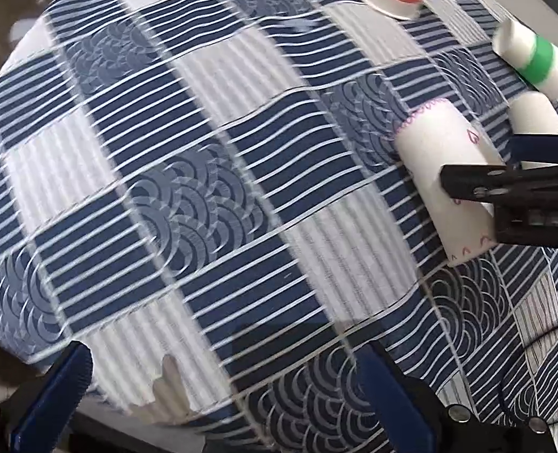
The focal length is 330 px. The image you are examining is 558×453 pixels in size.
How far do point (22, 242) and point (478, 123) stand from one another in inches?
15.17

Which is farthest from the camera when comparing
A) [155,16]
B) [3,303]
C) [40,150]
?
[155,16]

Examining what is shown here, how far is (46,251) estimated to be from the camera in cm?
17.4

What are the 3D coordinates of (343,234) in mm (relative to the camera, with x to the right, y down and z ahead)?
(42, 4, 208)

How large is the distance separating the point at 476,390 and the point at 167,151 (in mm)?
292

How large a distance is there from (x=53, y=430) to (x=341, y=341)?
0.548 feet

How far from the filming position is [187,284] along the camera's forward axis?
0.186 meters

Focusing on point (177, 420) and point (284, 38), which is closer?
point (177, 420)

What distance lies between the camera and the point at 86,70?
20.6cm

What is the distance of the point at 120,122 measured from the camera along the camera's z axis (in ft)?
0.659

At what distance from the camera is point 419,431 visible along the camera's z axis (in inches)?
2.66

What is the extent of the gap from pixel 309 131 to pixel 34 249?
202 millimetres

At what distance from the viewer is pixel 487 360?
21.0 cm

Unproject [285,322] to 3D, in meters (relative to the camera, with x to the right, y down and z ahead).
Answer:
(0.005, 0.057, 0.190)

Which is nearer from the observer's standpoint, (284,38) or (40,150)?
(40,150)

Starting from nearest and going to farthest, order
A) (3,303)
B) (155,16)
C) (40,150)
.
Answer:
1. (3,303)
2. (40,150)
3. (155,16)

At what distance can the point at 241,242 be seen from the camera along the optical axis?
197 mm

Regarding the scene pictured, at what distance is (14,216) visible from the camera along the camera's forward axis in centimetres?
17.4

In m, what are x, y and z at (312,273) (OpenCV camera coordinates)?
(0.021, 0.028, 0.200)

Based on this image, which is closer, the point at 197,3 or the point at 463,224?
the point at 463,224

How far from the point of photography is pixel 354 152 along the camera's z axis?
0.729 feet

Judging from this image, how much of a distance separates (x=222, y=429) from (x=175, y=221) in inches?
5.20

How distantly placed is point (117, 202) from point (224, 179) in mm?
70
